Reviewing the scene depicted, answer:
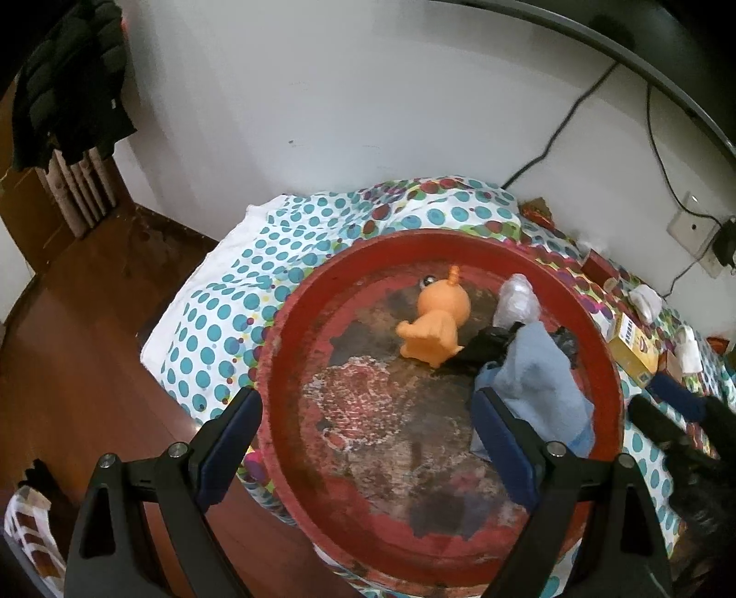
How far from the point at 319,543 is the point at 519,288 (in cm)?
26.2

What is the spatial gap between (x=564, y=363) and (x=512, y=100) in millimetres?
368

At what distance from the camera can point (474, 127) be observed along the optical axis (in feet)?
1.134

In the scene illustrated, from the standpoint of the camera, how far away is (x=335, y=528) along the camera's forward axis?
152 mm

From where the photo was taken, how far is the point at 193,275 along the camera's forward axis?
1.567 ft

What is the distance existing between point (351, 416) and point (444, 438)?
7.6cm

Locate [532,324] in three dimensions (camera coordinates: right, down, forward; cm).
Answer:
(11.3, 0.9, 17.0)

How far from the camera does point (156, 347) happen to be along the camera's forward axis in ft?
1.247

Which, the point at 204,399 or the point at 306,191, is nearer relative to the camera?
the point at 204,399

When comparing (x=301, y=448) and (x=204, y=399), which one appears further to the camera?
(x=204, y=399)

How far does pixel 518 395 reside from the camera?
16.1 cm

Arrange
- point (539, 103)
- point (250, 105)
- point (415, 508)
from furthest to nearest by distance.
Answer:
point (250, 105)
point (539, 103)
point (415, 508)

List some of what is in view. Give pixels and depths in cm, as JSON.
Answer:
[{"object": "spotted cloth", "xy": [221, 295], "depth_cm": 40.5}, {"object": "big round tray", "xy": [285, 368], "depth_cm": 21.5}]

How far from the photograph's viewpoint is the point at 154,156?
84.0 cm

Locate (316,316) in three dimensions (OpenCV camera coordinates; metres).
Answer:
(-0.046, 0.005, 0.258)

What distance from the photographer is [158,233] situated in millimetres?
1164

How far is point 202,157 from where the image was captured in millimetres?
712

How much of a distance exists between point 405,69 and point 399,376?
44.1 centimetres
